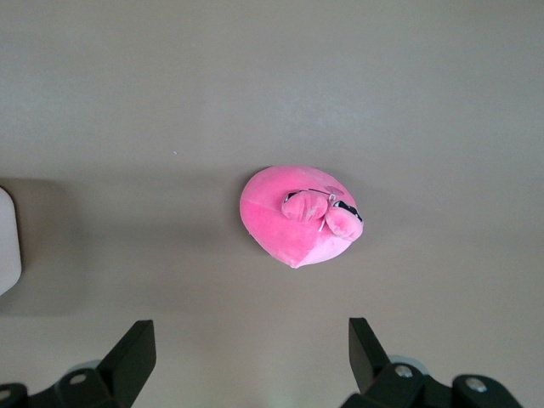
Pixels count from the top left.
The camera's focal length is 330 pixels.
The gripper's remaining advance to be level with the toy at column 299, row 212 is 24.3 cm.
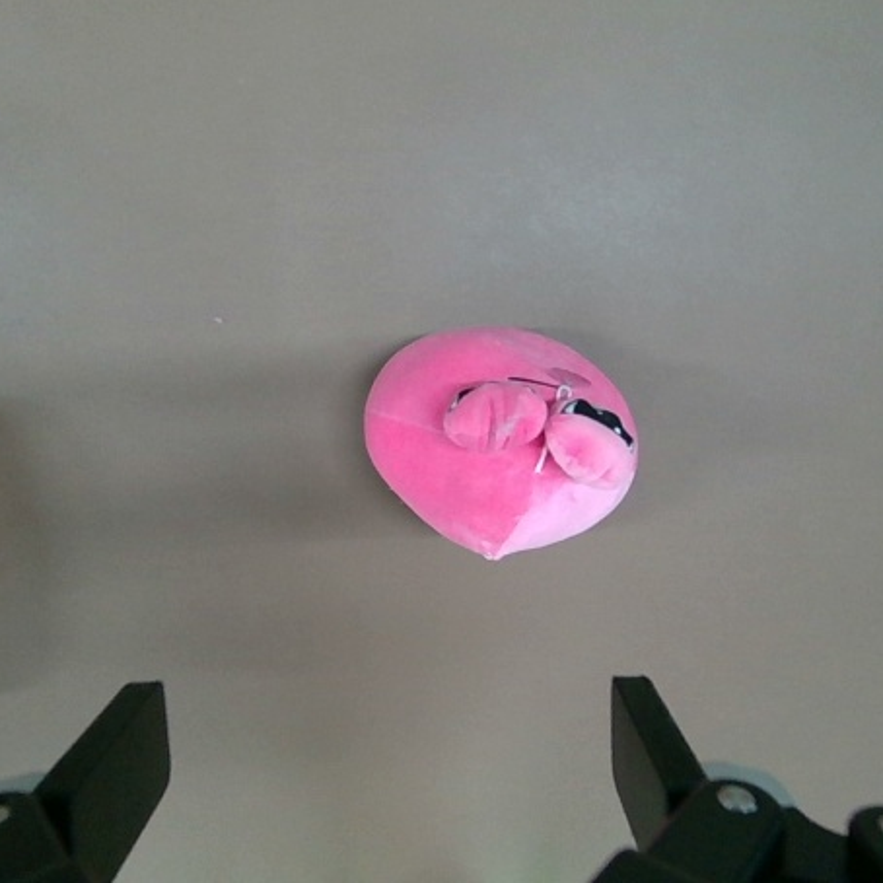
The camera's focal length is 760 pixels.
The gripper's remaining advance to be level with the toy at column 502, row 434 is 24.0 cm.
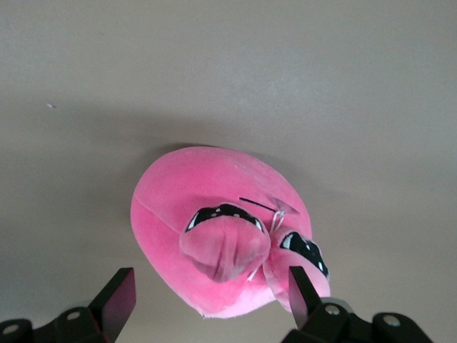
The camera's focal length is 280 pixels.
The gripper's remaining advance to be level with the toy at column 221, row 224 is 1.0 cm.
